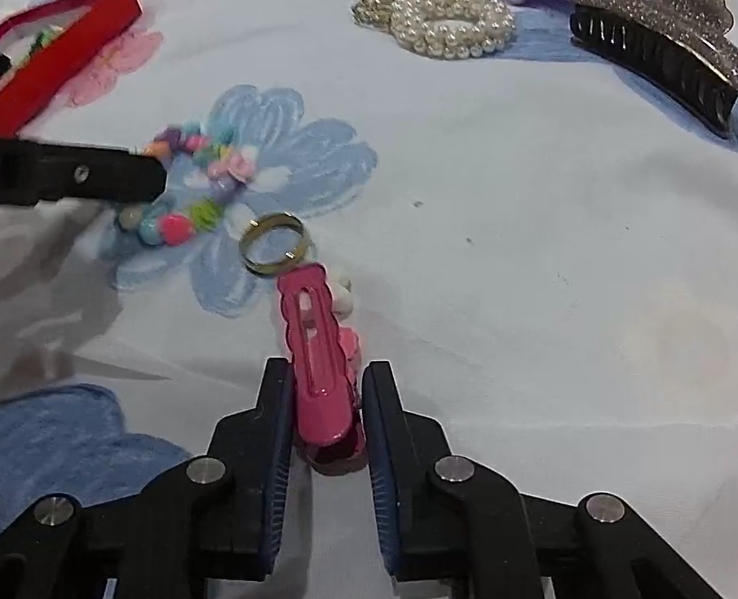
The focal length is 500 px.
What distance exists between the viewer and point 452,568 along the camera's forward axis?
2.69 inches

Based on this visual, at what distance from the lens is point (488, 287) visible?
0.14 m

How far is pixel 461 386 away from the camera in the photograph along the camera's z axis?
130 mm

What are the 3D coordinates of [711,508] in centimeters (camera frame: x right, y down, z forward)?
(8.5, 5.4, 9.5)

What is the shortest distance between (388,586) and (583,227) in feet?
0.39

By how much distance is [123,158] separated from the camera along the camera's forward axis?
156 mm

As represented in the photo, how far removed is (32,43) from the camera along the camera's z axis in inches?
12.31

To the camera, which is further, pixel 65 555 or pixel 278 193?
pixel 278 193

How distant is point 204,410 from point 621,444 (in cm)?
11.2

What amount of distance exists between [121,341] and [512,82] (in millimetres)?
176

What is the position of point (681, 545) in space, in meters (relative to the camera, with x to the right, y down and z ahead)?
(0.076, 0.061, 0.093)

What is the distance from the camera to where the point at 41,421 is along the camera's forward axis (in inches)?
4.83

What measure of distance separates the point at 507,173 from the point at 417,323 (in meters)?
0.06

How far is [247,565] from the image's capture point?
0.07 m

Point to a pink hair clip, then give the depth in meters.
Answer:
(319, 367), 0.127 meters

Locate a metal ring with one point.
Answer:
[276, 242]

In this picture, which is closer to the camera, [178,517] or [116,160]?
[178,517]

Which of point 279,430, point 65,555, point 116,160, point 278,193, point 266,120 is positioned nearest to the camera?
point 65,555

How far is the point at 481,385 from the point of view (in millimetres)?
130
